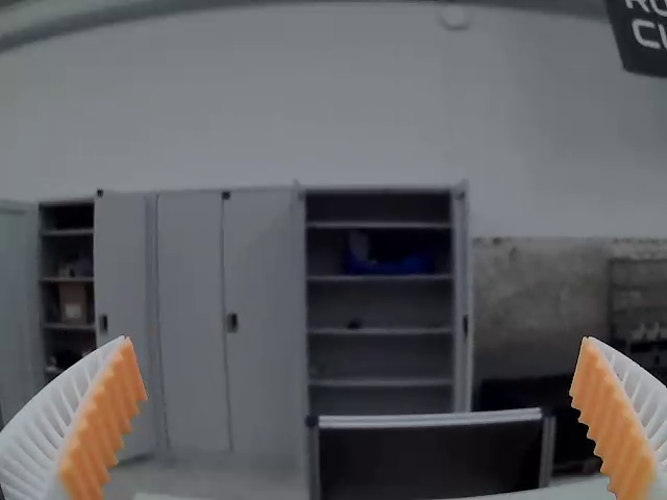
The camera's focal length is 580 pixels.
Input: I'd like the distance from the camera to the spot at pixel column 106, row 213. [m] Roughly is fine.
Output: About 3.3 metres.
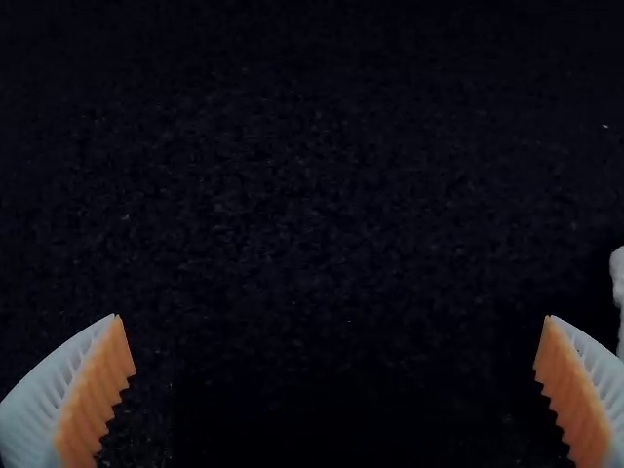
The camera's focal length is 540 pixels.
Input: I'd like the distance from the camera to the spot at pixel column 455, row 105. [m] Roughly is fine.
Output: About 0.2 metres.
